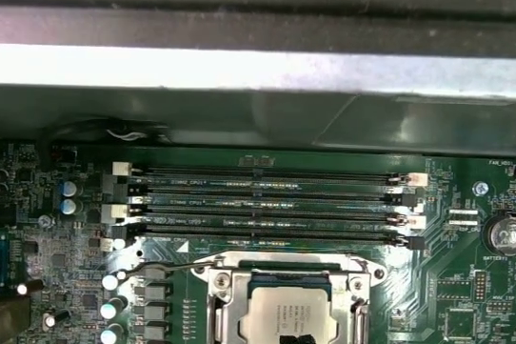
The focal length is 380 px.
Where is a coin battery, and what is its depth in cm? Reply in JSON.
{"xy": [508, 233], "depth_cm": 19.3}
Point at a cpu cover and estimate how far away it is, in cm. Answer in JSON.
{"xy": [222, 323], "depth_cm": 19.2}
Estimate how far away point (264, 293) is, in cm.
19.0
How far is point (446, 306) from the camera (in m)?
0.20
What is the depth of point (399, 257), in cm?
19.9
